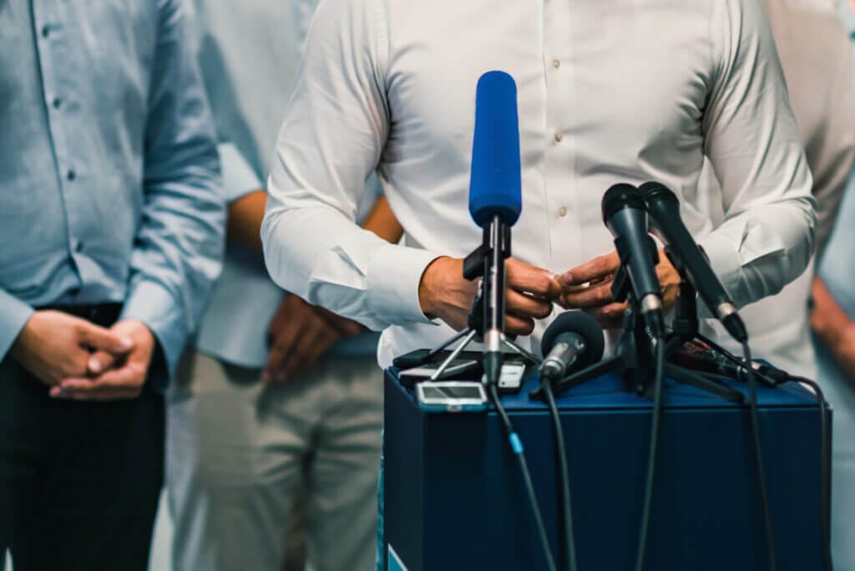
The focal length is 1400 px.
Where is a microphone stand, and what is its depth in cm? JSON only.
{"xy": [641, 347], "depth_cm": 150.0}
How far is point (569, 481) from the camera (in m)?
1.390
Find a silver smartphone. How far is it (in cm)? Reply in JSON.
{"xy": [452, 396], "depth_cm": 139.0}
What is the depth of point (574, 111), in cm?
203.1
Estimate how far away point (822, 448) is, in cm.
145.2
